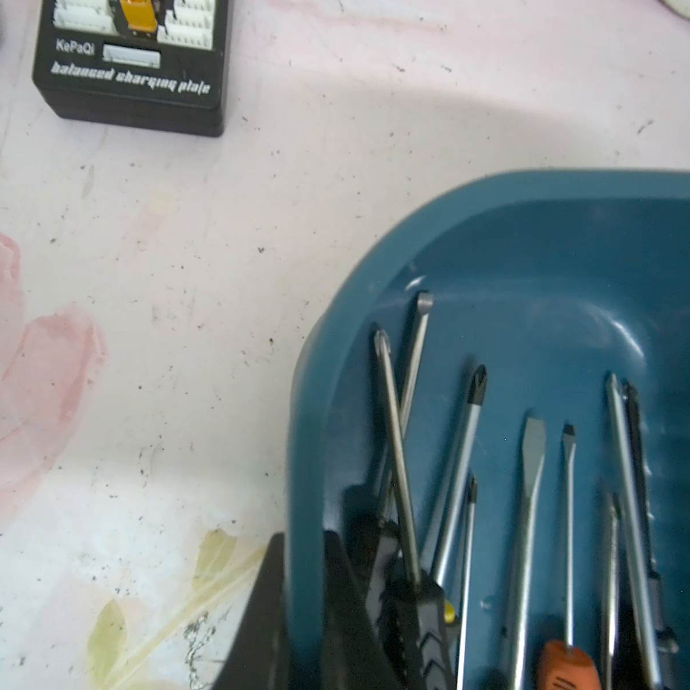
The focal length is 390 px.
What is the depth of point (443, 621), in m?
0.121
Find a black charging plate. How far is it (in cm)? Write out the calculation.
Location: (133, 71)
Opposite edges: (35, 54), (226, 68)
Span in the image = sqrt((226 - 35)^2 + (68 - 54)^2) = 192 px
Actual span: about 6.9 cm
Depth = focal length * actual span / span in the image = 390 * 6.9 / 192 = 14.0 cm
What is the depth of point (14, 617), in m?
0.136
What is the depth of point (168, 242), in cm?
15.5
